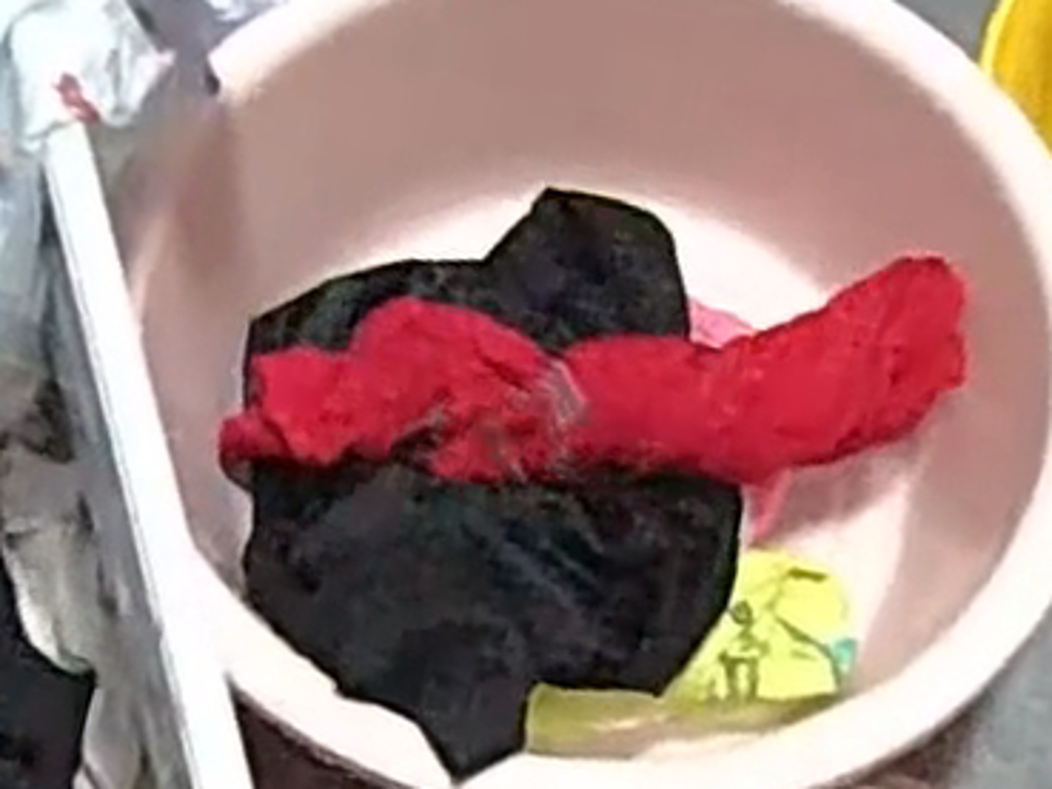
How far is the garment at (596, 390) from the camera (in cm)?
81.3
